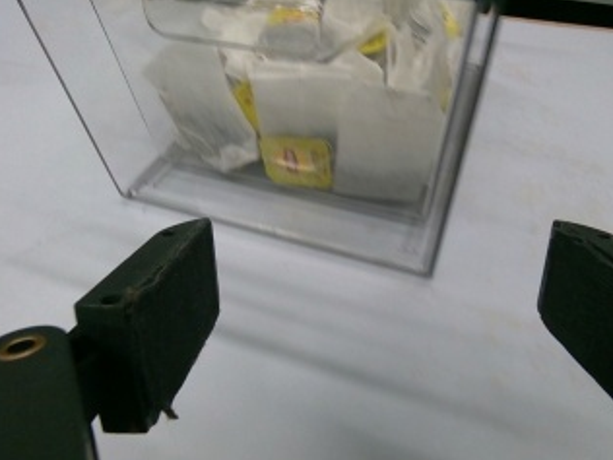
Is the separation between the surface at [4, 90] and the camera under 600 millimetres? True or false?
True
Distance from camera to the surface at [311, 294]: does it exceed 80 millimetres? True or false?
True
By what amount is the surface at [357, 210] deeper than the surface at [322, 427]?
62 millimetres
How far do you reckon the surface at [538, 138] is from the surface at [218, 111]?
176 millimetres
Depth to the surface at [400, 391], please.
143 millimetres
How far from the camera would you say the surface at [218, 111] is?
190 millimetres
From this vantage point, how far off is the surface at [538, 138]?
230 millimetres
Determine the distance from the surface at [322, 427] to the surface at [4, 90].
309 millimetres
